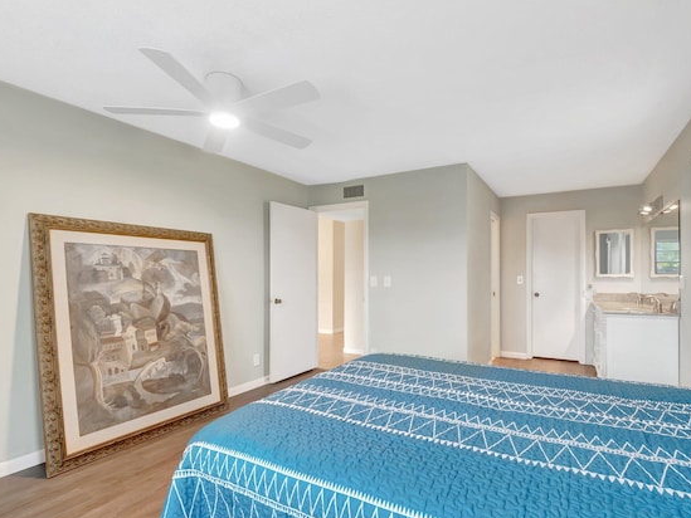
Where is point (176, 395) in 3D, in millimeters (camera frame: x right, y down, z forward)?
(-1322, 1078, 2978)

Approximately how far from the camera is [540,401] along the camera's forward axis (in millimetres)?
1470

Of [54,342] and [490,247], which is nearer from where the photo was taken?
[54,342]

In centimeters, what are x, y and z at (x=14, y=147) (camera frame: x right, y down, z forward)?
(-199, -67, 232)

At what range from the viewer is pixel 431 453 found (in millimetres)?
1100

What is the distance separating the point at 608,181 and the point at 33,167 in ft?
17.8

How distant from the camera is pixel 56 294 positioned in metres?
2.42

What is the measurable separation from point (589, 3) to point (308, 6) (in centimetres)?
114

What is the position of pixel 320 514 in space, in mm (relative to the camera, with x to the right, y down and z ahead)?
(-65, 688, 994)

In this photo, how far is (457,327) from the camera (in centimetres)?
355

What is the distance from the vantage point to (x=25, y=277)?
2.37 meters

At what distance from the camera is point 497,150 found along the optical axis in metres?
3.16

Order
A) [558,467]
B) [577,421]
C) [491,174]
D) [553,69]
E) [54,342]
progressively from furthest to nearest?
[491,174]
[54,342]
[553,69]
[577,421]
[558,467]

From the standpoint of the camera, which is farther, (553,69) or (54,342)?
(54,342)

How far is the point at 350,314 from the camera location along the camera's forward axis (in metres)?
5.54

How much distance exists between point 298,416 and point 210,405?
2121 millimetres

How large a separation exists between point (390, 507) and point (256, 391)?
3040 mm

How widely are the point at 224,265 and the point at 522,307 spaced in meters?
3.97

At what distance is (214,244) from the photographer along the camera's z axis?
3476 millimetres

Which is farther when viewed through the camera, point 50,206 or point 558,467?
point 50,206

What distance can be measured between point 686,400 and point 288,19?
2276 mm

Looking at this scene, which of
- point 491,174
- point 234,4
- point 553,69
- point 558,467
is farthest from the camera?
point 491,174

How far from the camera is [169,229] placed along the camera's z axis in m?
3.11
